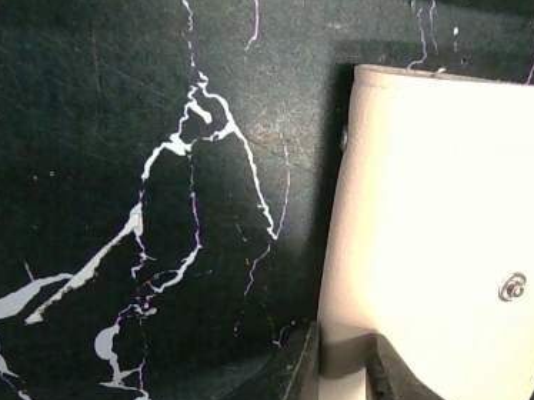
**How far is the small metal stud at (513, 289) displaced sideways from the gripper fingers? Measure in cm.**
Should be 4.6 centimetres right.

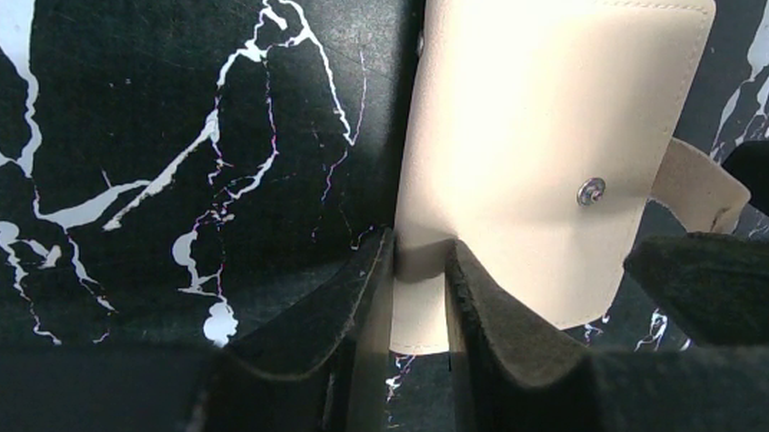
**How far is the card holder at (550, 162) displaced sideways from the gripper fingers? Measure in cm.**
Should be 3.3 centimetres right.

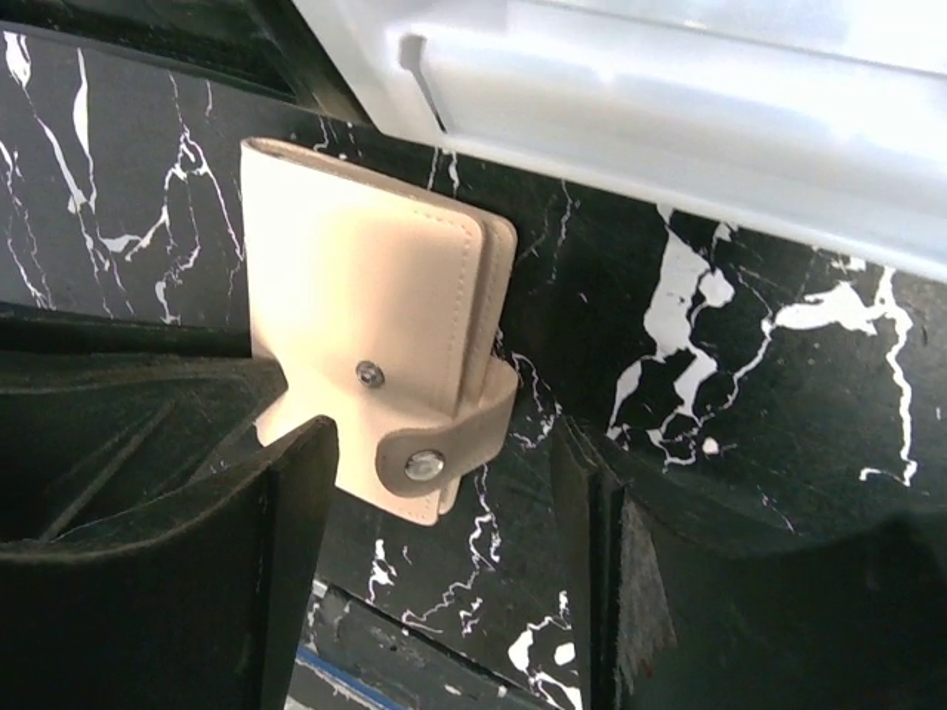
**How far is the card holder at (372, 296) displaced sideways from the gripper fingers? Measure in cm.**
Should be 1.8 centimetres left.

